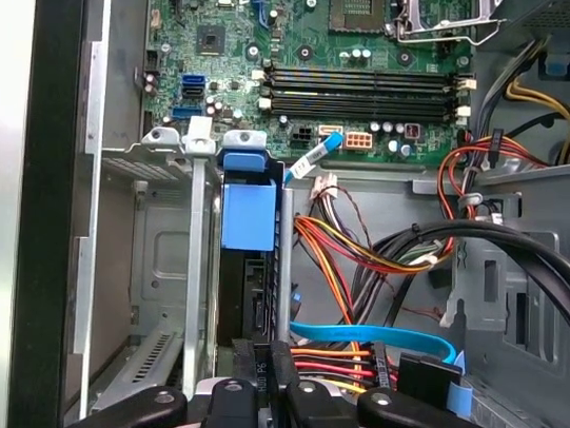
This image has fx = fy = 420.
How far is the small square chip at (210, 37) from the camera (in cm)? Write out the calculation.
Real size ≈ 2.2 cm
Opposite edges: (210, 25), (210, 54)
Size in pixels = 54 − 25 = 29 px
Distance = focal length × real size / size in pixels = 420 × 2.2 / 29 = 31.9 cm
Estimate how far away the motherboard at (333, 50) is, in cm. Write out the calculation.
Real size ≈ 24.7 cm
Opposite edges: (148, 49), (470, 52)
Size in pixels = √((470 − 148)² + (52 − 49)²) = 322 px
Distance = focal length × real size / size in pixels = 420 × 24.7 / 322 = 32.2 cm
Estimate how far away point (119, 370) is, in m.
0.239
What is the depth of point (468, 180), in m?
0.295
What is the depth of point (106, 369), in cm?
23.9
